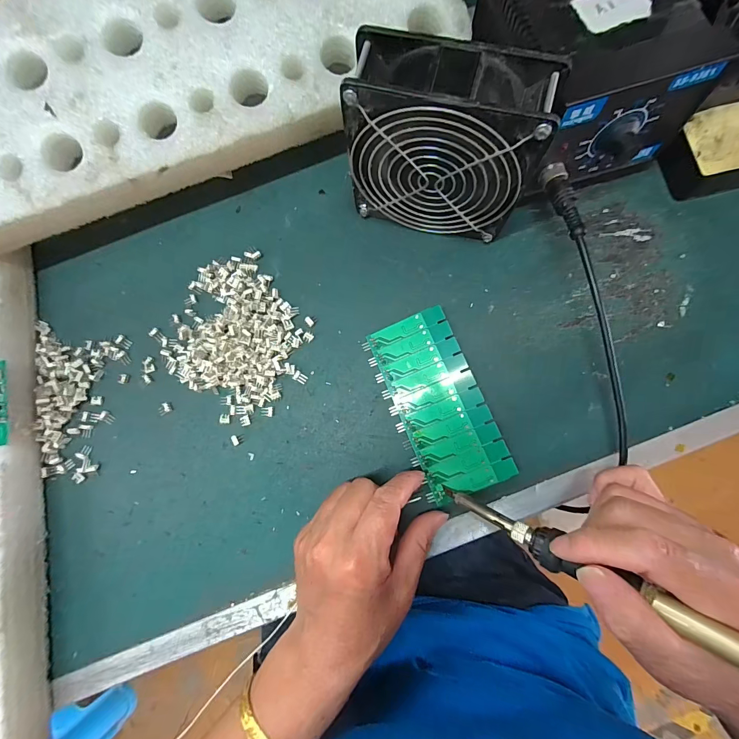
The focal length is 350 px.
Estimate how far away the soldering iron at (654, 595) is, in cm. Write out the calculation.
Opposite edges: (446, 488), (738, 656)
True span across the line of sight ≈ 17.1 cm
Span in pixels = √((738 - 446)² + (656 - 488)²) = 337 px
Depth = focal length · true span / span in pixels = 350 · 17.1 / 337 = 17.8 cm
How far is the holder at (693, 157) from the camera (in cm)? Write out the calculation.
Opposite edges: (699, 111), (699, 198)
True span across the line of sight ≈ 7.0 cm
Span in pixels = 198 - 111 = 87 px
Depth = focal length · true span / span in pixels = 350 · 7.0 / 87 = 28.2 cm
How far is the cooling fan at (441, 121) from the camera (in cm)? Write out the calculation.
Opposite edges: (340, 93), (558, 128)
True span across the line of sight ≈ 15.3 cm
Span in pixels = √((558 - 340)² + (128 - 93)²) = 221 px
Depth = focal length · true span / span in pixels = 350 · 15.3 / 221 = 24.2 cm
